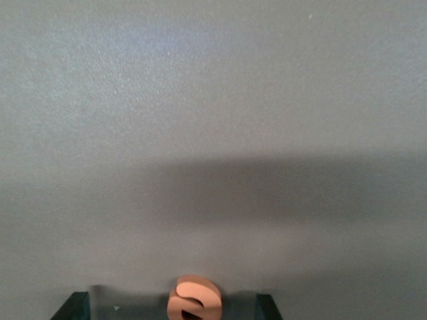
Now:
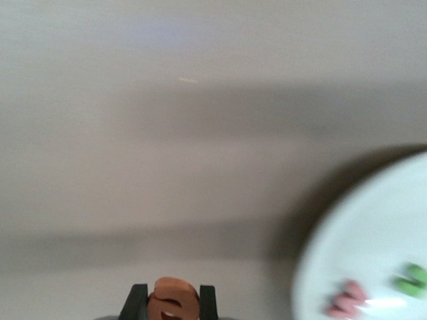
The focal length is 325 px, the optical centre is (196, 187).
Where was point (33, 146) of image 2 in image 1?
[360, 137]
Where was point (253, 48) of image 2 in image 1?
out of view
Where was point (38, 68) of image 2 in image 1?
[390, 22]
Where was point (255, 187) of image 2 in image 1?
out of view
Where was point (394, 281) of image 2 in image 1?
out of view
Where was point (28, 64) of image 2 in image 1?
[376, 17]
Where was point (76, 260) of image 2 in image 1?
[386, 318]
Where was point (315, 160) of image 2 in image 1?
out of view
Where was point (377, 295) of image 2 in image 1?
out of view
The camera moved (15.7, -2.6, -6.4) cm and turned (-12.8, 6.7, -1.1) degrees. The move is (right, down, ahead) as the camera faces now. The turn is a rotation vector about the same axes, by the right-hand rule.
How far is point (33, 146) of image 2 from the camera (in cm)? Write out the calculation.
Same point in image 1: (360, 137)
Lens distortion: small
Corrected for the turn = (360, 137) rotated by (12.8, -6.7, 1.1) degrees = (324, 66)
Shift in x = 324 - 33 = 291 px
Pixels from centre = 324 - 196 = 128 px
Depth = (focal length · move right - pixels from centre · move ahead) / shift = (325 · 15.7 - 128 · (-6.4)) / 291 = (5102.5 - (-819.2)) / 291 = 5921.7 / 291 = 20.3 cm
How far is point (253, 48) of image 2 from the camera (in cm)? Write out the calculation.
Same point in image 1: out of view, so can't triangulate
Depth ≈ 18.7 cm
